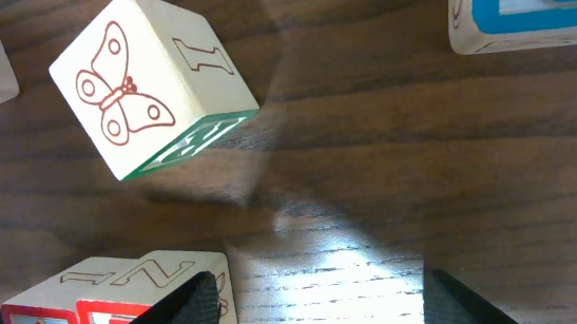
Q1. How far does the white block located at column 5, row 79 sit to either side of the jaws, in inches? Digits only. Count right as positive.
A1. -4.2

Q2. vertical offset of the white block located at column 5, row 79 from the tool axis in the gripper frame, in inches? Digits only. Use signs: + is down.
A2. -2.0

Q3. how far ahead of the gripper tips is the white block located at column 5, row 79 along its axis
Measure in inches. Digits only.
A3. 1.8

